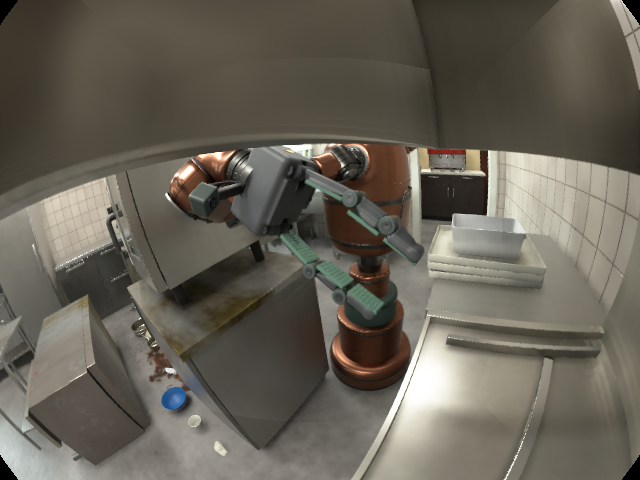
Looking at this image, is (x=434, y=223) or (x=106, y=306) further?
(x=434, y=223)

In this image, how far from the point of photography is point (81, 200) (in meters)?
2.013

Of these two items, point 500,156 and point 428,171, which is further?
point 428,171

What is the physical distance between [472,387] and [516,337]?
0.217 metres

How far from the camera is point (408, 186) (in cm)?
88.2

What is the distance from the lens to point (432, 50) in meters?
0.342

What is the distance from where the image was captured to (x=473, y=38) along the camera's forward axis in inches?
10.97

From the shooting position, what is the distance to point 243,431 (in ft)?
2.366

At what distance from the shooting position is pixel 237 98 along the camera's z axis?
3.5cm

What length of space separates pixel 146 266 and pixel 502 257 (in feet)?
4.049

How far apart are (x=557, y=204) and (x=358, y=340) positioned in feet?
4.453

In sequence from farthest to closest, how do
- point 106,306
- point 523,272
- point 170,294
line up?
point 106,306, point 170,294, point 523,272

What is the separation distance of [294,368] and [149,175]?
3.349 ft

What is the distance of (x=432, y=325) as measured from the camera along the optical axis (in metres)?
0.553

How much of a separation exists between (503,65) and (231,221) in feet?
2.492

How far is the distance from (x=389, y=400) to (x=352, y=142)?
1.442m

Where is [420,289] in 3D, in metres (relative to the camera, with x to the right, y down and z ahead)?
(0.983, 0.484, 2.093)

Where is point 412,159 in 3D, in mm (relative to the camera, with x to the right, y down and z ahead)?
(1141, -993, 2595)

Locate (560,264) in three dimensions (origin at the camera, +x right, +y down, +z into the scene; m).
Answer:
(1.062, 0.108, 0.626)

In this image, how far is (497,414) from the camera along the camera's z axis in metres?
0.261

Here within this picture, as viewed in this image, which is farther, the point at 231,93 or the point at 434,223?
the point at 434,223

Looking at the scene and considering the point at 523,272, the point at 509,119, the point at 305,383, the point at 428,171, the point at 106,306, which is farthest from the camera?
the point at 428,171

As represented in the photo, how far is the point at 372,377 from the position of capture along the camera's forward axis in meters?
1.105
